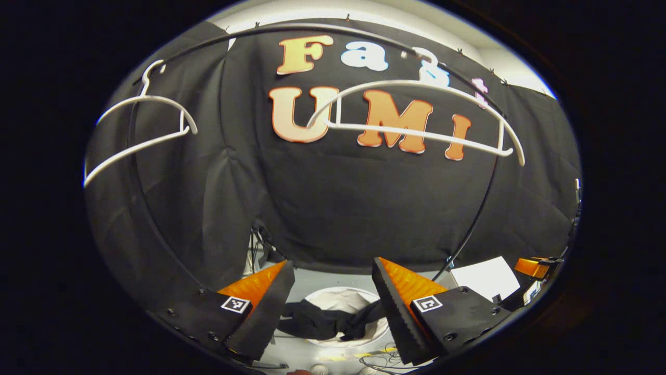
How far away does point column 465, row 197 sit from the point where this was shot? Use cm. Roughly is fine. Digits only. Answer: 82
From the camera, how far is point column 447, row 169? Use cm. Roughly is fine. Digits only. Answer: 75
Please tell me the depth of point column 293, row 82 as seen from the camera. Use cm. Roughly is fine. Digits only. Answer: 62
Along the viewing direction, how far away is point column 382, row 165? Use cm. Roughly is fine. Digits only. Answer: 78
How far does the camera sit from point column 458, row 167? Use cm. Roughly is fine. Digits only. Answer: 74
Find out if point column 420, row 286 is farther than 4 cm from the camera Answer: yes
